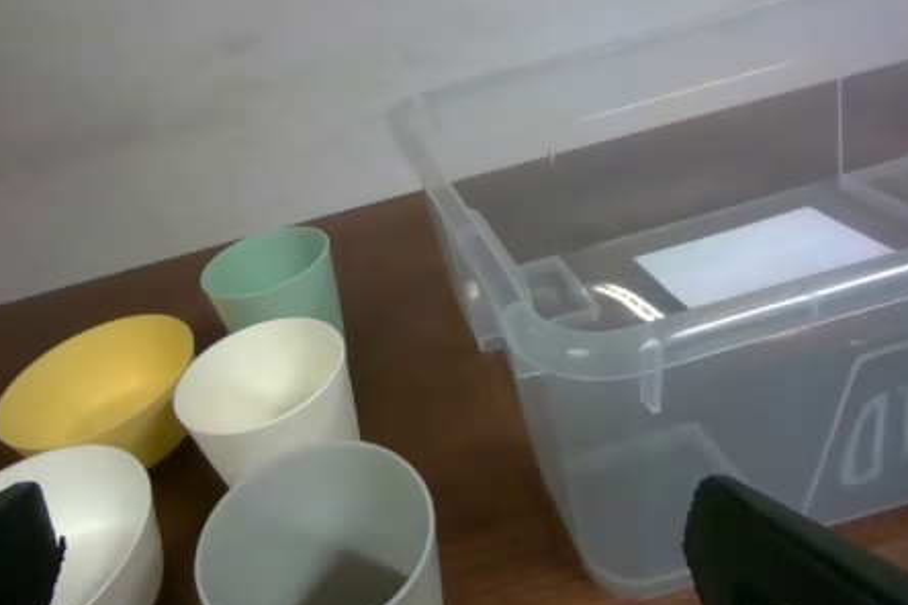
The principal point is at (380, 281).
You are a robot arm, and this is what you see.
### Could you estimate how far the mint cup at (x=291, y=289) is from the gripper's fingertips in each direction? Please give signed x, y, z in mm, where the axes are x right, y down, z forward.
(-44, -30, 249)

